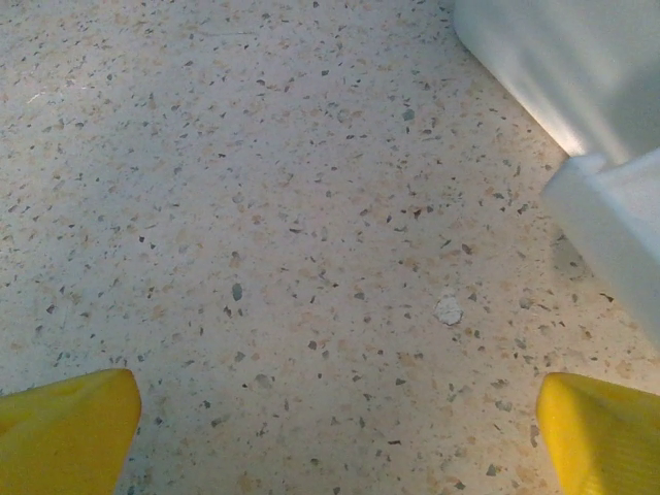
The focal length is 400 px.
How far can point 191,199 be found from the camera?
0.462 feet

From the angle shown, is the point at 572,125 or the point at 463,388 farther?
the point at 572,125

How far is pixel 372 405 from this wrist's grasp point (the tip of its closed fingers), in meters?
0.019

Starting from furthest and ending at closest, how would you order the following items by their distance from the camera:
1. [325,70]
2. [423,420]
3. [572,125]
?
[325,70] > [572,125] > [423,420]

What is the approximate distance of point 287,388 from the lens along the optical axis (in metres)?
0.111

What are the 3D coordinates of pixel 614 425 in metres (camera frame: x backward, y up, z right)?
(-0.069, -0.031, 0.049)

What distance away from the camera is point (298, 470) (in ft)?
0.337

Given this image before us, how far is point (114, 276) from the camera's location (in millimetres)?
133

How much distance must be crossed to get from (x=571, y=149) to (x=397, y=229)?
0.061 meters

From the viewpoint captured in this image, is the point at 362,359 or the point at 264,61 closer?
the point at 362,359

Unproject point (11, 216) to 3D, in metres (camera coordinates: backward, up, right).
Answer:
(-0.149, 0.012, -0.120)

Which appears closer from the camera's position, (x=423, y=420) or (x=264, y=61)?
(x=423, y=420)

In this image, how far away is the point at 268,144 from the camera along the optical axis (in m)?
0.146

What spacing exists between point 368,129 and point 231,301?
76mm

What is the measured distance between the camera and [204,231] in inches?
5.31

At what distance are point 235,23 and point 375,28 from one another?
6.2 cm

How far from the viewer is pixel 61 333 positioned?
12.7 cm

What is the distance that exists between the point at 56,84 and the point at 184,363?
0.144m

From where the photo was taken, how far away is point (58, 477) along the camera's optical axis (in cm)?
7.0

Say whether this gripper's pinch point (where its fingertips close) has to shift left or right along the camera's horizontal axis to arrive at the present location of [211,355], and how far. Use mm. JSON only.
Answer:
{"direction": "left", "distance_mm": 36}

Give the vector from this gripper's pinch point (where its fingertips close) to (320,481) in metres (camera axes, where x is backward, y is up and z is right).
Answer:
(-0.008, -0.025, -0.004)

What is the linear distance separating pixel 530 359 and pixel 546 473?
27mm

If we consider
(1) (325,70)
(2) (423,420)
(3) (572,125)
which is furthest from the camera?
(1) (325,70)

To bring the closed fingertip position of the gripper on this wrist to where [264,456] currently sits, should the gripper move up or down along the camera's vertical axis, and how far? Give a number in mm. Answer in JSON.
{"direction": "down", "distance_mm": 21}

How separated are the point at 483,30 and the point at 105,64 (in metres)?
0.157

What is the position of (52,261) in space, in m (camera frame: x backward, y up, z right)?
(-0.139, -0.005, -0.097)

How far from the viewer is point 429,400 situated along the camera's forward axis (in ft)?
0.345
